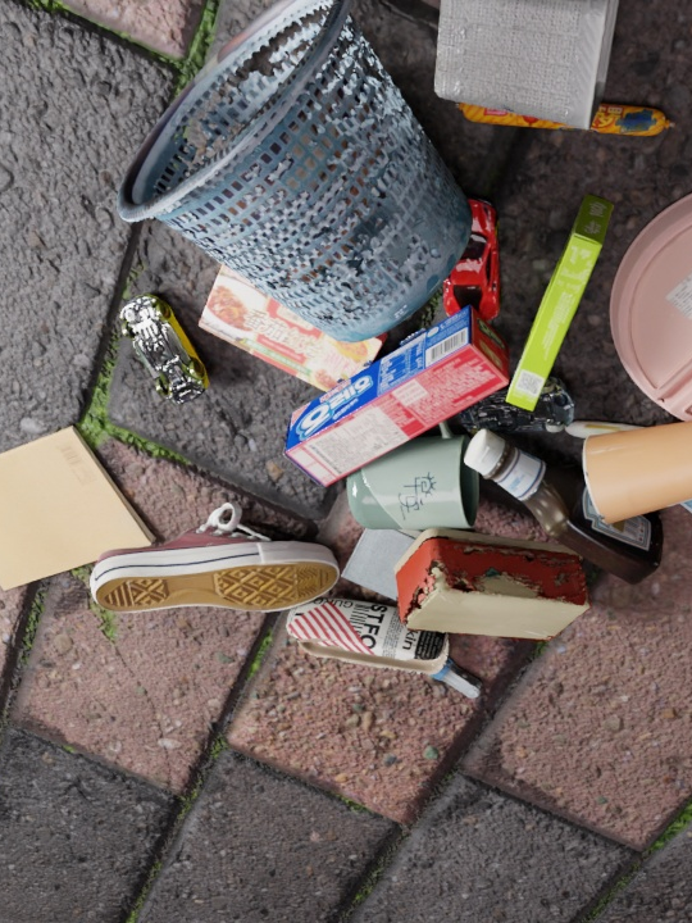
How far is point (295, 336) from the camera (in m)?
1.018
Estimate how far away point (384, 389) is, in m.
0.976
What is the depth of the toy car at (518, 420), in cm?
102.6
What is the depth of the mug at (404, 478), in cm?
106.2
